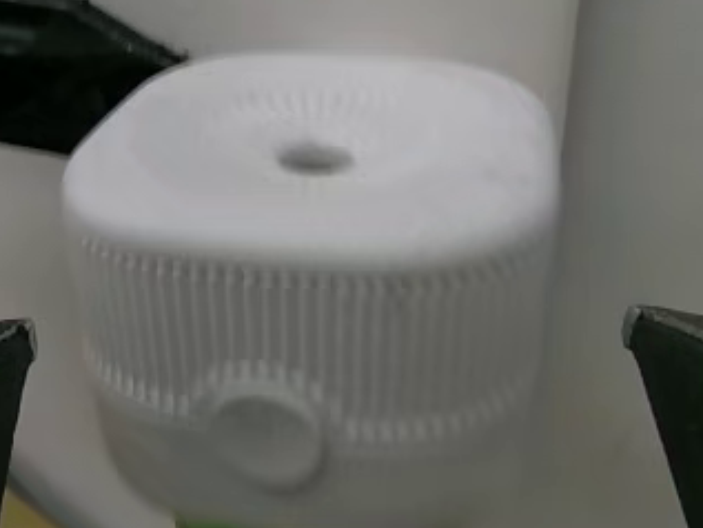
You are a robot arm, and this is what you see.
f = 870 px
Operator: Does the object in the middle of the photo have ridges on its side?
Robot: Yes, vertical ridges.
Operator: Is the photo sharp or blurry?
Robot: Rather blurry and soft.
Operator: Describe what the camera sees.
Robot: A white, rounded plastic device with a hole in its top, a ribbed side and a round button-like part on the front fills the middle of the view. Dark gripper tips show at the left and right edges, and a black object is partly visible at the upper left. The background is mostly plain pale grey, with small bits of yellow and green at the bottom.
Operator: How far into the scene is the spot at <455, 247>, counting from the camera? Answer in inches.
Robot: 3.5
